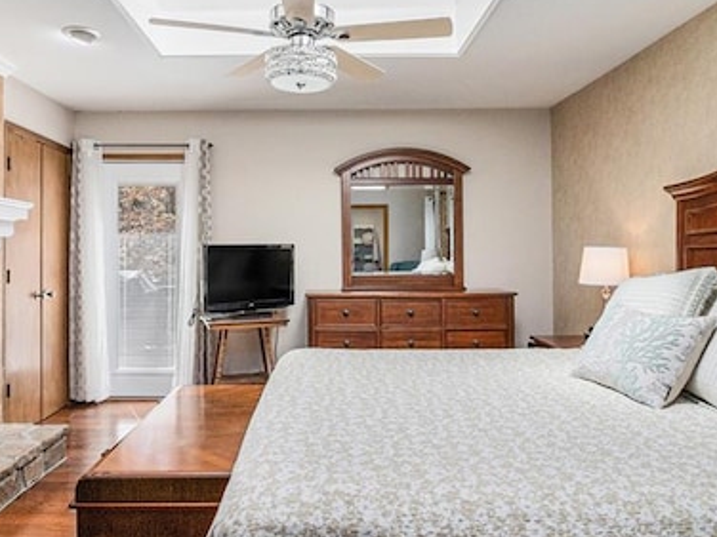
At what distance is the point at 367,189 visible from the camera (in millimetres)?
5016

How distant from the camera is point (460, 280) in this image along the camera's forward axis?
201 inches

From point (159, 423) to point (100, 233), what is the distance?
3063mm

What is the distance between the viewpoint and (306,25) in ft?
7.52

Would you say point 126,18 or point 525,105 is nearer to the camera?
point 126,18

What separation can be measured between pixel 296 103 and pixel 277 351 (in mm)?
2060

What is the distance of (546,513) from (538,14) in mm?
2620

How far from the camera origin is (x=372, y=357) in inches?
111

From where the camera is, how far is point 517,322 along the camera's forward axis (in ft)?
17.1

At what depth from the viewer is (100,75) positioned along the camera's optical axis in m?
3.81

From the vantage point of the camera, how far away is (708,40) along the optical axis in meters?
3.08

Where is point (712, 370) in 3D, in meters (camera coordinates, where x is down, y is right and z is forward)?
(0.32, 1.09, 1.96)

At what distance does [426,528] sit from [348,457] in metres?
0.28

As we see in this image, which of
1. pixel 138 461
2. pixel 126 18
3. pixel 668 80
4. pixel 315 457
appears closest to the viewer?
pixel 315 457

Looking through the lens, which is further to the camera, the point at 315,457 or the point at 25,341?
the point at 25,341

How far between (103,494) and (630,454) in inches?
53.1

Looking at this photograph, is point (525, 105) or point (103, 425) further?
point (525, 105)

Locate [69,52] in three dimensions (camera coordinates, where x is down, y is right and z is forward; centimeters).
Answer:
(-128, -171, 335)

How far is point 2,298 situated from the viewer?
3.68 meters

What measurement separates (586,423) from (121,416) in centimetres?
371

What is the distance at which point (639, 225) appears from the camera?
378cm

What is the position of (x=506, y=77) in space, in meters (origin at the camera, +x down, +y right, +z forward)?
(-1.32, 1.00, 4.16)

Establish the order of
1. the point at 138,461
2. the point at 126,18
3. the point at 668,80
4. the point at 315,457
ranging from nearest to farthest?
the point at 315,457
the point at 138,461
the point at 126,18
the point at 668,80
